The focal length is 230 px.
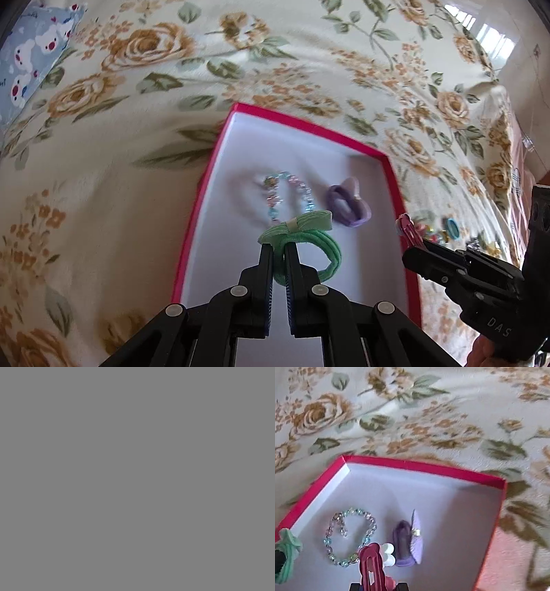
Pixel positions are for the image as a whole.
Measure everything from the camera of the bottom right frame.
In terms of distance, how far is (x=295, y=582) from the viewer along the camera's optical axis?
194 millimetres

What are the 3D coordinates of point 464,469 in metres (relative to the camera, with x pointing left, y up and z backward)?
(-0.054, 0.011, -0.232)

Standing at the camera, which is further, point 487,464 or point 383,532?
point 487,464

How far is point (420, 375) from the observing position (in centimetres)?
44.4

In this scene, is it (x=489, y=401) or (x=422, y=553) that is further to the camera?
(x=489, y=401)

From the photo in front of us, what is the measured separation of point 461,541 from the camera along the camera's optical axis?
0.196 metres

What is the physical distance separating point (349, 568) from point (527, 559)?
165 mm

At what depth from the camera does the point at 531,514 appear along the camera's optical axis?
8.15 inches

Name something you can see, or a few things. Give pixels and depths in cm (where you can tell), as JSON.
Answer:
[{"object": "bow", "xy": [287, 555], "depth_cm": 14.7}, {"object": "purple hair tie", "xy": [409, 544]}, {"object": "clear bead bracelet", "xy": [350, 536]}]

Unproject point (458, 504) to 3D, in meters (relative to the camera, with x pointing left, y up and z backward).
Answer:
(-0.047, -0.024, -0.229)

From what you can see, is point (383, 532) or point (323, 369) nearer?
point (383, 532)

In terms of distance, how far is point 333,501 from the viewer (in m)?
0.275

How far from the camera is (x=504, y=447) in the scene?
0.938 feet

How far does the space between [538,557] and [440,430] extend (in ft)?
0.800

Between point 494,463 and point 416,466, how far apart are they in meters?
0.098

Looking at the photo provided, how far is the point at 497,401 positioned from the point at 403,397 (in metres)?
0.185

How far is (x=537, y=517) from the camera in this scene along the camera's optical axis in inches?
7.95

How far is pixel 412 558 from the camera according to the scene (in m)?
0.184
